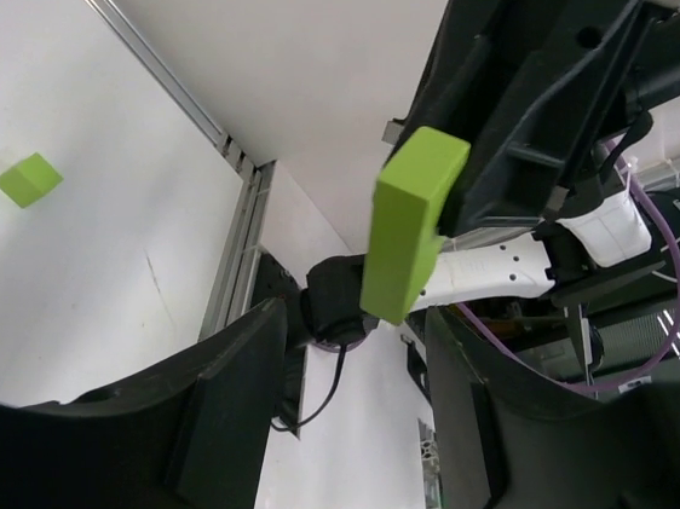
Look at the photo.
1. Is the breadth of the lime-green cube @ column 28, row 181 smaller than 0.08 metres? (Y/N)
Y.
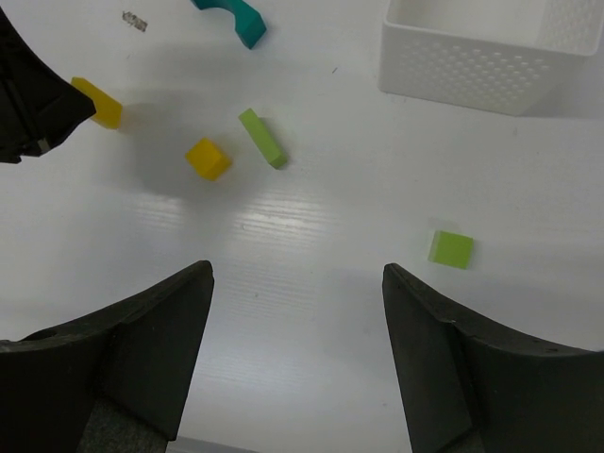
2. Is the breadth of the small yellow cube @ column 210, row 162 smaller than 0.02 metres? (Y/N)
N.
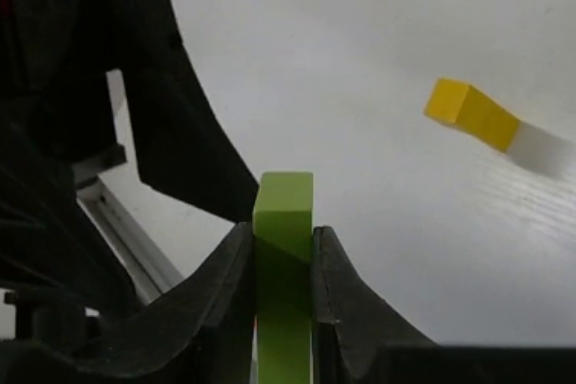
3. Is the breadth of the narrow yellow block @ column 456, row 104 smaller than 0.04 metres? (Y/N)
Y.
